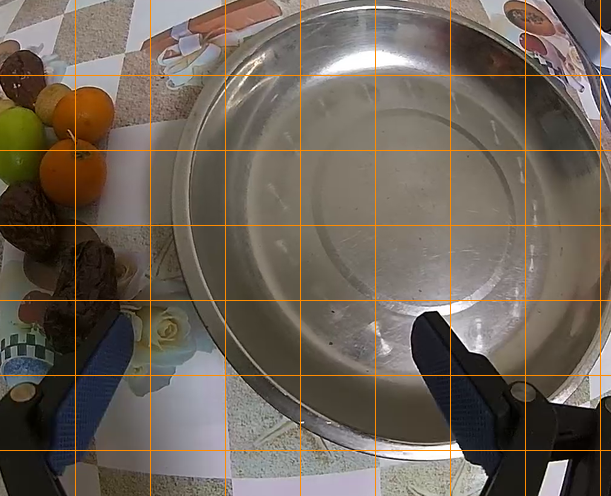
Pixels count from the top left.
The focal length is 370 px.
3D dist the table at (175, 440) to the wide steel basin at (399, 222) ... 5.8 inches
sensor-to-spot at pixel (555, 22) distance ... 8.7 inches
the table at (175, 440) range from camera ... 5.7 inches
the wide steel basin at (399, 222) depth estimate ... 7.0 inches
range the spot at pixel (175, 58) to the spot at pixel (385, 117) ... 5.2 inches
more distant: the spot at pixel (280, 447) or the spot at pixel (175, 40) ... the spot at pixel (175, 40)
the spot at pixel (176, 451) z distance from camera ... 5.6 inches
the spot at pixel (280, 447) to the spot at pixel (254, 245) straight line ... 3.7 inches
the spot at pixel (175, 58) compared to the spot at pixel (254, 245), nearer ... the spot at pixel (254, 245)
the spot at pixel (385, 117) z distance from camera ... 7.6 inches
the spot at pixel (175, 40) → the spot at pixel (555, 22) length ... 12.2 inches
